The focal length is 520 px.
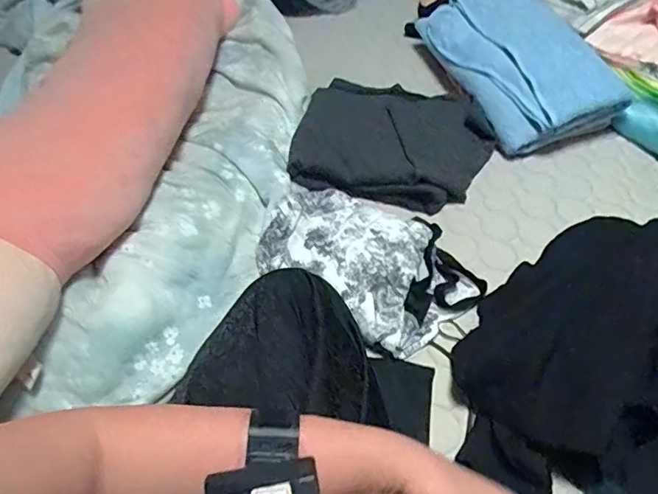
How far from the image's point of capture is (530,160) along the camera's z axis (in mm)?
798

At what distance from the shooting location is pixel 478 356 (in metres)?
0.55

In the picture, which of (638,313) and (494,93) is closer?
(638,313)

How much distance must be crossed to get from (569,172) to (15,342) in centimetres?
74.4

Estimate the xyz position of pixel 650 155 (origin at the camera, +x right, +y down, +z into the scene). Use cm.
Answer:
(48.5, -13.7, 78.2)

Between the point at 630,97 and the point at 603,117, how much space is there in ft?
0.15

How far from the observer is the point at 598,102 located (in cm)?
74.7

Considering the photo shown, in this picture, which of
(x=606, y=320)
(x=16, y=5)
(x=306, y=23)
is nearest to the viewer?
(x=606, y=320)

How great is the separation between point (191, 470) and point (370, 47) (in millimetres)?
931

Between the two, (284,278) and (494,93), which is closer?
(284,278)

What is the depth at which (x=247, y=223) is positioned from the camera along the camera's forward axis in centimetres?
72.2

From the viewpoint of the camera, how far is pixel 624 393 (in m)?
0.49

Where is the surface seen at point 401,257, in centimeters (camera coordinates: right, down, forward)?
(9.3, 1.4, 66.6)

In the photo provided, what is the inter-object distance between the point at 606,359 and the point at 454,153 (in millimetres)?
374

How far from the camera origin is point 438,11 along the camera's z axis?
3.064 feet

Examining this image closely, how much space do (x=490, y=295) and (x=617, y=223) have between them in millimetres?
171

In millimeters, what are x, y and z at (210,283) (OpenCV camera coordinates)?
(-157, 48, 685)

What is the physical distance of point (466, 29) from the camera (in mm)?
877

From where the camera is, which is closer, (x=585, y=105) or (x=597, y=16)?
(x=585, y=105)

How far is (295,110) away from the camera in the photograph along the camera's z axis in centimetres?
84.2

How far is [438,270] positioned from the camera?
67.3cm

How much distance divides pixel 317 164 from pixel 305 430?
478 millimetres

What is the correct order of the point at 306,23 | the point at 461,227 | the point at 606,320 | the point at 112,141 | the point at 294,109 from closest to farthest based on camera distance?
the point at 606,320
the point at 112,141
the point at 461,227
the point at 294,109
the point at 306,23
